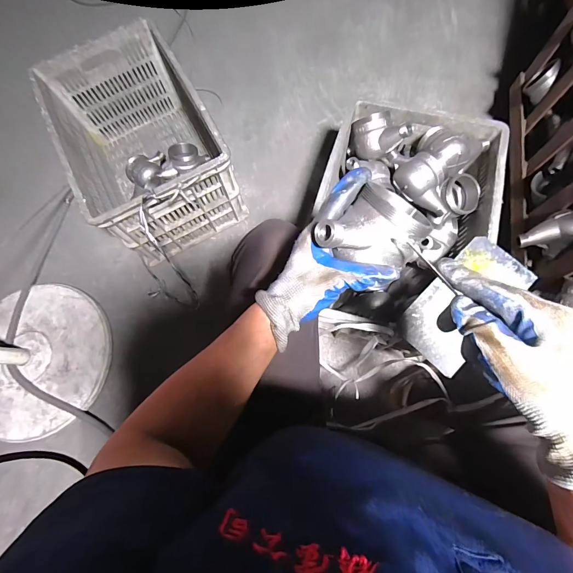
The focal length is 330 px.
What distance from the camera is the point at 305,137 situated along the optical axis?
96.1 cm

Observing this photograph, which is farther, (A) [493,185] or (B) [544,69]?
(B) [544,69]

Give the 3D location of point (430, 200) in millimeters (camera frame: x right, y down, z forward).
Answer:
(283, -168, 645)

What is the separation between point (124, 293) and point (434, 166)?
0.780 metres

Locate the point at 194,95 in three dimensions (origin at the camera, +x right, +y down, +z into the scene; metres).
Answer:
(-0.192, -0.401, 0.689)

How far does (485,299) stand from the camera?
252 mm

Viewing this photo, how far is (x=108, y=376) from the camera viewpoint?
80.3 centimetres

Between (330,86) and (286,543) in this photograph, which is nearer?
(286,543)

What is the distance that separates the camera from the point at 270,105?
3.283 feet

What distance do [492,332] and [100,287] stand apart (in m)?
0.901

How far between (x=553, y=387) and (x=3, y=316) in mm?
1054

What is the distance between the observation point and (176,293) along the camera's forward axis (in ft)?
2.817

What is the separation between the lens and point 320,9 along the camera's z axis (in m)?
1.080

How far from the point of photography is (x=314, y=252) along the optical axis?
0.315m

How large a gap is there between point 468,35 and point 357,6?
14.43 inches

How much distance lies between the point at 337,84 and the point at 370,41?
199 mm

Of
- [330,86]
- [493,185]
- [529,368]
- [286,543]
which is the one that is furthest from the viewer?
[330,86]

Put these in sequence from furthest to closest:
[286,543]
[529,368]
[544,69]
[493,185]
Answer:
[544,69] > [493,185] > [529,368] > [286,543]

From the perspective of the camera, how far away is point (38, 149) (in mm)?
1190

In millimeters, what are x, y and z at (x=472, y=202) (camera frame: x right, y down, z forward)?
(378, -170, 668)

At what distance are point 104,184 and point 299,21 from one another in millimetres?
821

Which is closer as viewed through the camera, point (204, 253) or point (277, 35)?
point (204, 253)

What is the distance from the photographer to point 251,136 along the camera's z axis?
3.220 ft
